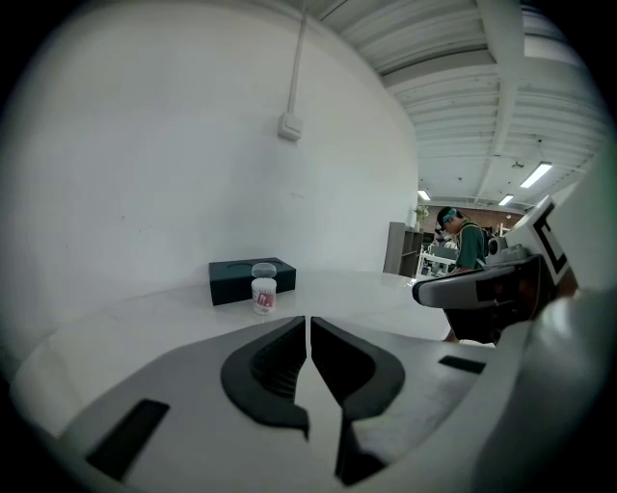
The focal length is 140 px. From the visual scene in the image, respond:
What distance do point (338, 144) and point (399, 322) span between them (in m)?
0.80

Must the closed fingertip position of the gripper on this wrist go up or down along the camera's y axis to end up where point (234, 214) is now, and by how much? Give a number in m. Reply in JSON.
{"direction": "up", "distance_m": 0.159}

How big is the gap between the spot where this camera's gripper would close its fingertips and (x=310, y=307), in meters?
0.28

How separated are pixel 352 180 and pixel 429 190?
495.9cm

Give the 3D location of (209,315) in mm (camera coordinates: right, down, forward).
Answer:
(-226, 158, 279)

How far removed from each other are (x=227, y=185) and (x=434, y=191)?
568.1cm

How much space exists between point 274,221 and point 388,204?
1.02m

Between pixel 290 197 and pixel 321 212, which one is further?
pixel 321 212

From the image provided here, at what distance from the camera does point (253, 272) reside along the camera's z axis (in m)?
0.32

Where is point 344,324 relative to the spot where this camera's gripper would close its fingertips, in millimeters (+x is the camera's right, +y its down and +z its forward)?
(75, 123, 192)

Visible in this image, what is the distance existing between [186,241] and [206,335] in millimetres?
288

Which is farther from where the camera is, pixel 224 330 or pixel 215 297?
pixel 215 297

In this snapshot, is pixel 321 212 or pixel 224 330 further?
pixel 321 212

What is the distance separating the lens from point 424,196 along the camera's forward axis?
3.90 meters

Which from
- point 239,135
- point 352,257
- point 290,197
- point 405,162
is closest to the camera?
point 239,135

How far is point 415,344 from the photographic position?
0.21 meters

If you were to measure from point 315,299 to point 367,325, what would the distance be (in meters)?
0.16

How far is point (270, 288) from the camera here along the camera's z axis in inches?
12.13

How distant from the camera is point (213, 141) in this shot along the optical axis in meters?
0.35

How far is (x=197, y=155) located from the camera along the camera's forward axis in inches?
12.95

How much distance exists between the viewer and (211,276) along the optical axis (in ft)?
1.05

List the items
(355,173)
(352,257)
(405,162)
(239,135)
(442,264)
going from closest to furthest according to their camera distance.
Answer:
(239,135), (355,173), (352,257), (405,162), (442,264)

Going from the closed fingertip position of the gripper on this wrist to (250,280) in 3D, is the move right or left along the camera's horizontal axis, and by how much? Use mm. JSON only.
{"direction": "left", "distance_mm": 159}

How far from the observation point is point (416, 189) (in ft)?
5.38

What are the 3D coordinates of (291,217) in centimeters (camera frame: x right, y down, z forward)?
(-6.6, -11.8, 56.9)

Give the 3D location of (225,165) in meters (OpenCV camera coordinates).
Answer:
(-0.261, -0.257, 0.387)

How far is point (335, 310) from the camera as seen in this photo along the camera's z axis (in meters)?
0.36
